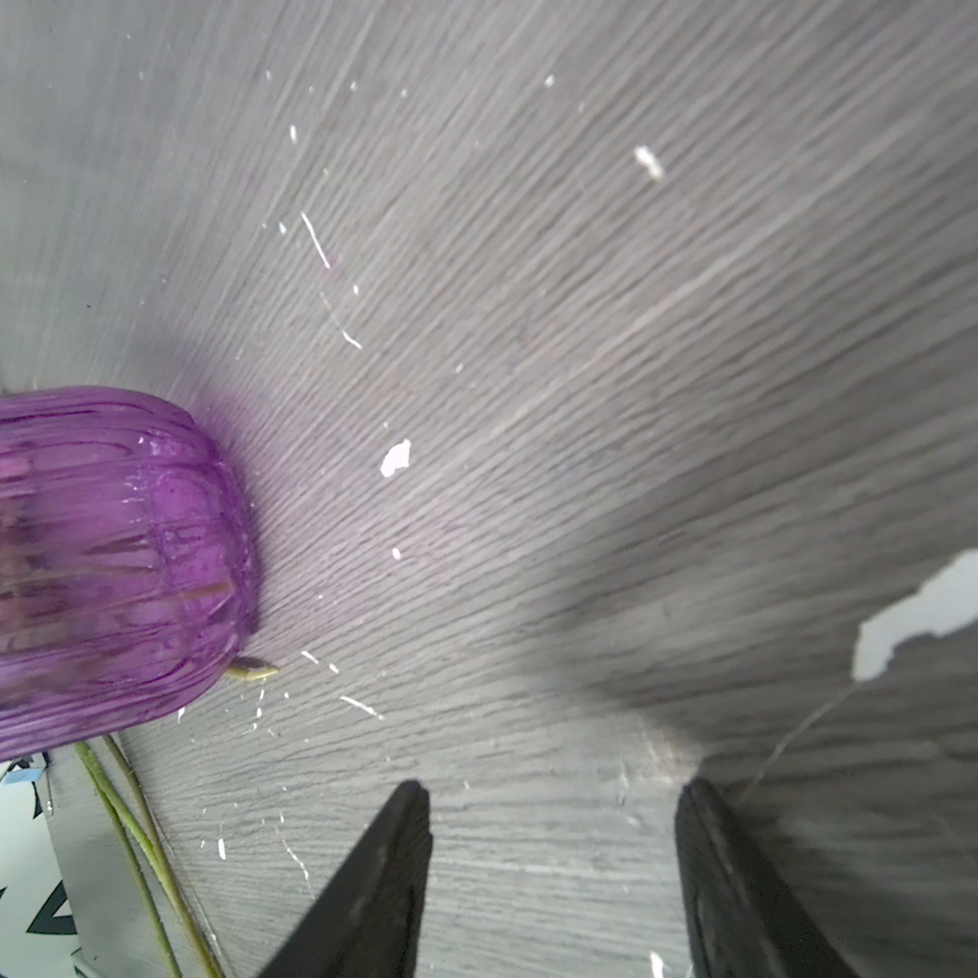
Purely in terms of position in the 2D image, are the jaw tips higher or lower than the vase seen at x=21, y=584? lower
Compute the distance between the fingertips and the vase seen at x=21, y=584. ~14.5 cm
